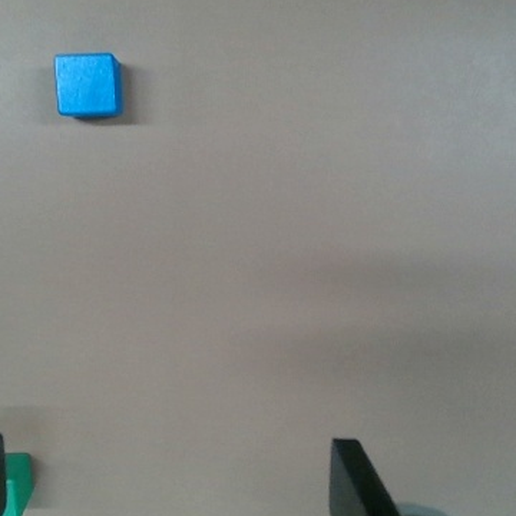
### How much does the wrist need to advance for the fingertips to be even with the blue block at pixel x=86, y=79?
12.7 inches

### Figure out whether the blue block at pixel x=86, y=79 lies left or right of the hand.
Left

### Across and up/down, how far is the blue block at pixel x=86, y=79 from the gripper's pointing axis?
3.5 inches to the left, then 6.6 inches up

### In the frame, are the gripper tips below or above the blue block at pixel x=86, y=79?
Below

